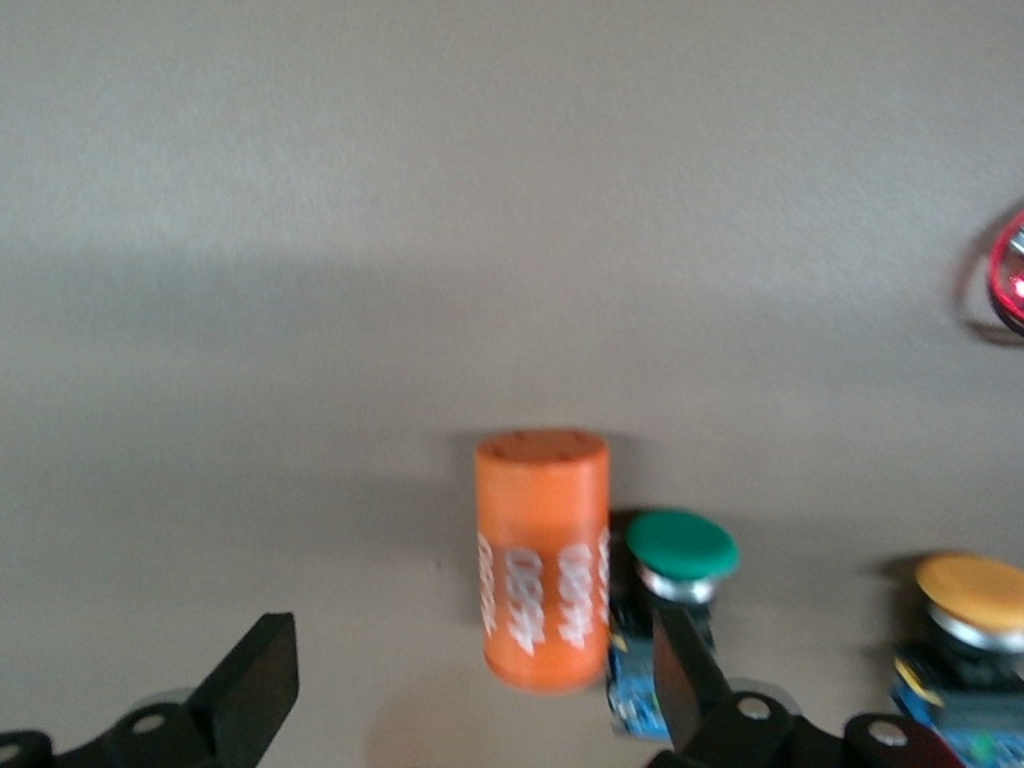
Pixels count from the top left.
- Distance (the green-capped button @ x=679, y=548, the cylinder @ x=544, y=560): 4.9 cm
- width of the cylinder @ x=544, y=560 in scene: 4.3 cm
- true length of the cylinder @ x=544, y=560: 8.9 cm
